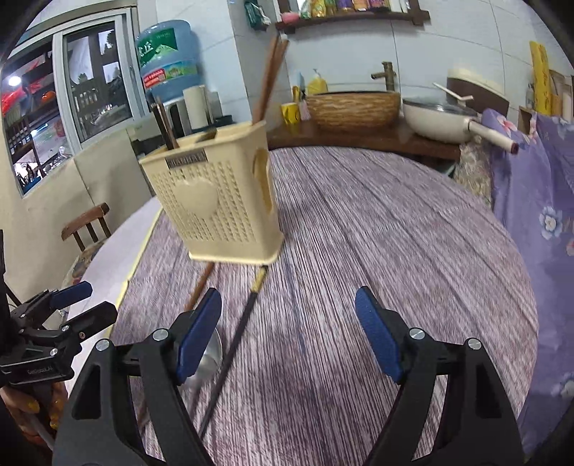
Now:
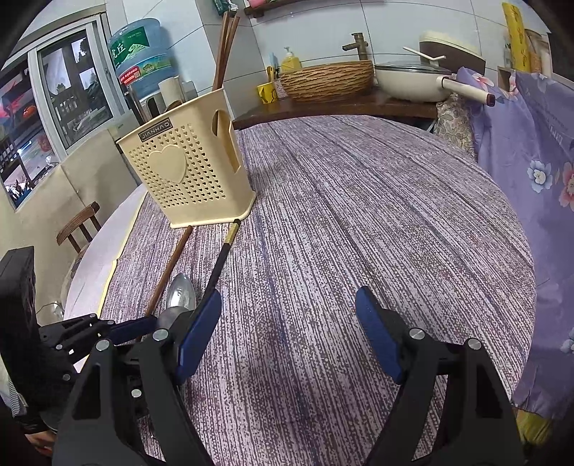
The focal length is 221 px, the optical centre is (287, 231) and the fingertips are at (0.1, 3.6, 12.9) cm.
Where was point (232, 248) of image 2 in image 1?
[259, 297]
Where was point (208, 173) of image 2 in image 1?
[240, 215]
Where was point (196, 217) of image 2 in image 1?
[219, 252]
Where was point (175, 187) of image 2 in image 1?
[201, 221]
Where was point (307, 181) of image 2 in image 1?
[338, 229]
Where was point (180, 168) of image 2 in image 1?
[211, 204]
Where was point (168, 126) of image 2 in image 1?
[202, 159]
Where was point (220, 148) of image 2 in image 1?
[257, 190]
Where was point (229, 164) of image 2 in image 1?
[263, 208]
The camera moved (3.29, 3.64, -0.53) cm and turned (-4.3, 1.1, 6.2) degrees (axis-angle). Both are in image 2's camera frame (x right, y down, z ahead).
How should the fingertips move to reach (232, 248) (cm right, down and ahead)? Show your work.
In image 1: (259, 297)
Lens distortion: small
Without the rotation = (259, 297) rotated by (4.3, -1.1, -6.2) degrees = (262, 282)
Disparity in y = 282 - 248 = 34 px
Pixels from centre = 282 - 231 = 51 px
Depth = (focal length · move down - pixels from centre · move ahead) / disparity = (221 · 3.64 - 51 · (-0.53)) / 34 = (804.44 - (-27.03)) / 34 = 831.47 / 34 = 24.5 cm
Right of the camera = (x - centre x) · depth / focal length = (232 - 287) · 24.5 / 221 = -6.1 cm
Down from the camera = (y - centre y) · depth / focal length = (248 - 231) · 24.5 / 221 = 1.9 cm
Offset = (right, down, depth) - fingertips = (-6.1, 1.9, 24.5) - (0.1, 3.6, 12.9) = (-6.2, -1.7, 11.6) cm
Between the fingers? no
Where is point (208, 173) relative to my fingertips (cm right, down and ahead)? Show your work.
In image 1: (240, 215)
Lens distortion: too large to triangulate
Estimated depth ≈ 22.5 cm
Right of the camera ≈ -8.7 cm
Down from the camera ≈ -6.3 cm
Offset = (right, down, depth) - fingertips = (-8.7, -6.3, 22.5) - (0.1, 3.6, 12.9) = (-8.8, -9.9, 9.6) cm
Between the fingers? no
